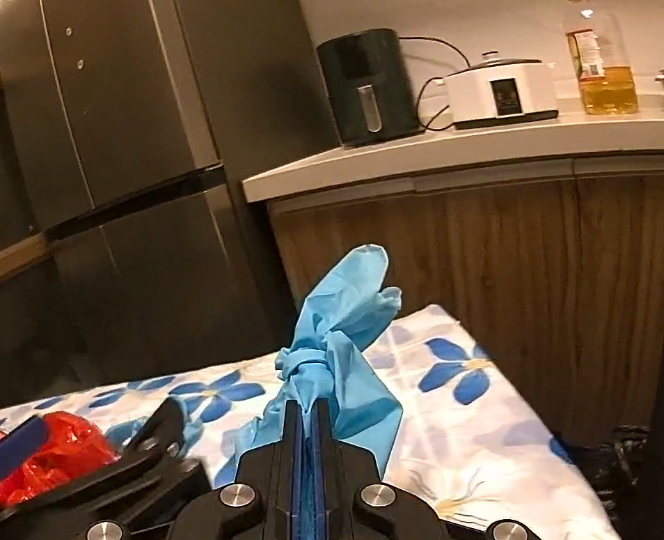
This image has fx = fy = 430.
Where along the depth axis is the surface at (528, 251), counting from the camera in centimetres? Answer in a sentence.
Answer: The distance between the lens and the surface at (528, 251) is 69.9 centimeters.
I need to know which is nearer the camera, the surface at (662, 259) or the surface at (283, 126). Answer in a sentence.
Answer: For the surface at (662, 259) versus the surface at (283, 126), closer to the camera is the surface at (662, 259).
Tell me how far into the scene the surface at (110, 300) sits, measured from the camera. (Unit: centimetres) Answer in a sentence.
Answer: The distance from the camera to the surface at (110, 300) is 101.3 centimeters.
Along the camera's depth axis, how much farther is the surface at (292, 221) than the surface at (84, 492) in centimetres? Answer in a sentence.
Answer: The extra depth of the surface at (292, 221) over the surface at (84, 492) is 75.8 centimeters.
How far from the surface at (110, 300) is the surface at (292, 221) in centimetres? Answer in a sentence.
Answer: As the crow flies, the surface at (292, 221) to the surface at (110, 300) is 55.3 centimeters.
